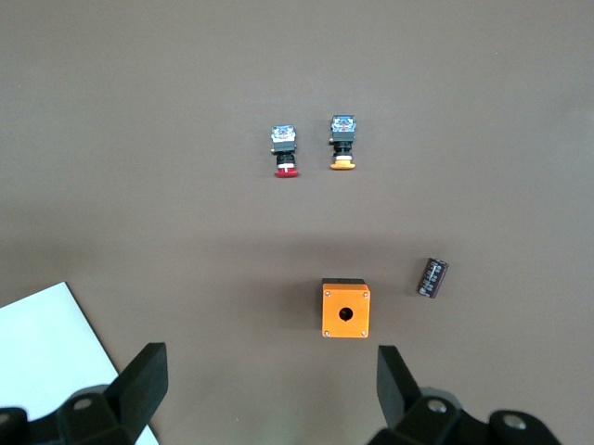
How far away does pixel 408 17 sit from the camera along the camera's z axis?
1.790 ft

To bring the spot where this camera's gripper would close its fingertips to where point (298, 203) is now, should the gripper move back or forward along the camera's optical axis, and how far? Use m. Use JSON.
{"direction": "forward", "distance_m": 0.433}

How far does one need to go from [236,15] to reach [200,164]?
0.239 meters

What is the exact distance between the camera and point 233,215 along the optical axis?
60.3 cm

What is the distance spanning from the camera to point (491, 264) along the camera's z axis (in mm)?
601

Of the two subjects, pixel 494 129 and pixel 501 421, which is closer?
pixel 501 421

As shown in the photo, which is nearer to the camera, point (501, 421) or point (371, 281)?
point (501, 421)

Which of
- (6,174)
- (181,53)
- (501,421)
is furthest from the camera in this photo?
(6,174)

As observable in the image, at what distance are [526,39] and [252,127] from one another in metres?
0.443

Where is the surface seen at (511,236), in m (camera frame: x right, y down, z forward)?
(0.353, 0.022, 0.593)

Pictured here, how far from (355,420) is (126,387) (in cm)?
64.1

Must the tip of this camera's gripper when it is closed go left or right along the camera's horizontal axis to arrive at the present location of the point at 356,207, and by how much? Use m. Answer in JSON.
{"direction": "right", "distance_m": 0.106}

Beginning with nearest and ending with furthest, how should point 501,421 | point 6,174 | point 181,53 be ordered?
point 501,421 → point 181,53 → point 6,174

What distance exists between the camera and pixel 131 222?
0.611 meters

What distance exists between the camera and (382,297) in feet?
2.023

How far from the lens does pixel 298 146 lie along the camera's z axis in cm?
58.2

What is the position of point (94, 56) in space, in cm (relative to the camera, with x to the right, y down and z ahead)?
(-32.9, -27.0, 57.0)

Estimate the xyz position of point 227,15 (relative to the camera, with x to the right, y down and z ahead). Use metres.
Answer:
(-0.111, -0.325, 0.554)

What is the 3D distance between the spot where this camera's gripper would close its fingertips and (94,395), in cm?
7.6

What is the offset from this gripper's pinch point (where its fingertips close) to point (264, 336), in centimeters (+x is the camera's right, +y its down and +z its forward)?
(-5.2, 14.1, 47.1)

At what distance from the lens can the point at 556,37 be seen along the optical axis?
0.543 m

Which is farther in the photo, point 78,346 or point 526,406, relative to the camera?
point 526,406

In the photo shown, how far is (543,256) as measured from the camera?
59.6 cm

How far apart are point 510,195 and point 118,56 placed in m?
0.671

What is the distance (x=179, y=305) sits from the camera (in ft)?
2.070

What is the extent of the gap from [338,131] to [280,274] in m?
0.256

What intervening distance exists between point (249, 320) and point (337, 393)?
210 mm
